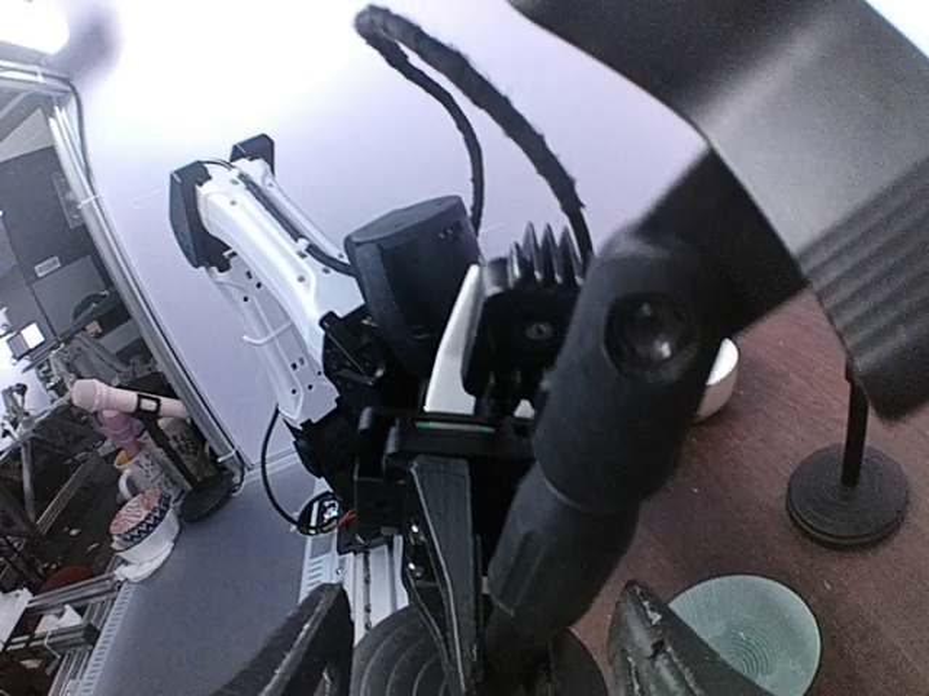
Question: If the stand near [846, 493] moves to the left, does it get farther from the gripper? Reply YES or NO.
Answer: NO

Question: are my fingertips left of the white bowl near [723, 384]? Reply YES or NO.
Answer: YES

Question: versus the stand near [846, 493], is the white bowl near [723, 384] farther or closer in camera depth?
Answer: farther

